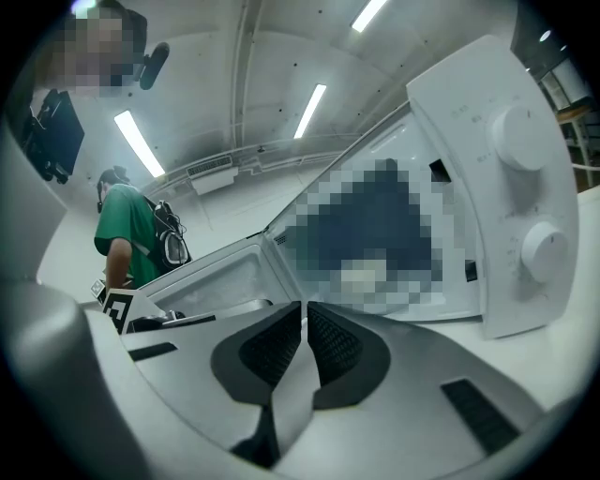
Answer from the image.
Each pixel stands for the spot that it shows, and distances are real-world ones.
how far away is the point at (x=260, y=262) from the point at (x=317, y=132)
No need to be exact.
Answer: Approx. 4.5 m
depth of the point at (x=260, y=262)
No need to be exact.
Answer: Approx. 0.3 m
please estimate depth for the point at (x=243, y=222)
No need to be exact.
Answer: Approx. 3.1 m
How long would a straight line from the point at (x=224, y=298) to the point at (x=243, y=222) be? No need to be exact.
Answer: Approx. 3.1 m
From where this photo was taken, how far away is the point at (x=192, y=127)? No need to be exact.
Answer: Approx. 1.7 m
Give the depth of the point at (x=317, y=132) relative to the camera. No need to be exact.
Answer: Approx. 3.6 m
